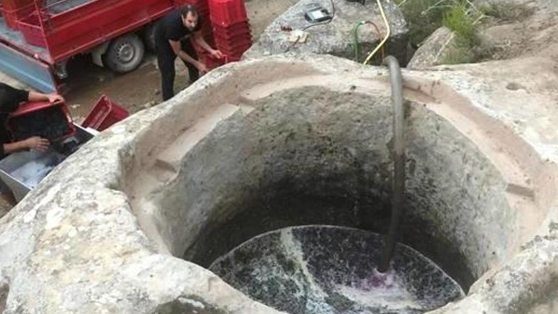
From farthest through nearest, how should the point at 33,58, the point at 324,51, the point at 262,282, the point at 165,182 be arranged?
the point at 33,58
the point at 324,51
the point at 262,282
the point at 165,182

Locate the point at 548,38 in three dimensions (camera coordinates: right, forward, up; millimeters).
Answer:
(1794, 4902, 787)

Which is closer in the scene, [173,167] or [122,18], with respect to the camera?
[173,167]

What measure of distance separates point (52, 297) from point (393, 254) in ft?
7.62

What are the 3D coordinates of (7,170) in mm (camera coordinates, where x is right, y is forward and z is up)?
(-1886, 5135, -95)

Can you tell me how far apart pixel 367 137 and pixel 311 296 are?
3.25 ft

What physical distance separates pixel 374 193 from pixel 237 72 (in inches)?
48.0

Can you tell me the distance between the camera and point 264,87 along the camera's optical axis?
13.7 ft

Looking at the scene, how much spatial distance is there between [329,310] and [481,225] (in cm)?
101

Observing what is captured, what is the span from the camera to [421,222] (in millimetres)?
4503

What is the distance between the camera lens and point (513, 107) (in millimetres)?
3718

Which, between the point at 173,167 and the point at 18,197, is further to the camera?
the point at 18,197

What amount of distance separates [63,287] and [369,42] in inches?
153

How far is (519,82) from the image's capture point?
156 inches

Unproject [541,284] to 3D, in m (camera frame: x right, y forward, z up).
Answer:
(0.99, 2.77, -0.48)

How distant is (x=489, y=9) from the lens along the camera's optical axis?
573cm

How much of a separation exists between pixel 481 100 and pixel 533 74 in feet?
1.78

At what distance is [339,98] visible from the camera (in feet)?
13.7

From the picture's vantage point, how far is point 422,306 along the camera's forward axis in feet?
13.8

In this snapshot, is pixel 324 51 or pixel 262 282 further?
pixel 324 51

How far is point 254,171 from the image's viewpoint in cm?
445

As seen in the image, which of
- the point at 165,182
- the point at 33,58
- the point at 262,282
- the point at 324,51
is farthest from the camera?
the point at 33,58

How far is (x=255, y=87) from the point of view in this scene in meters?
4.17
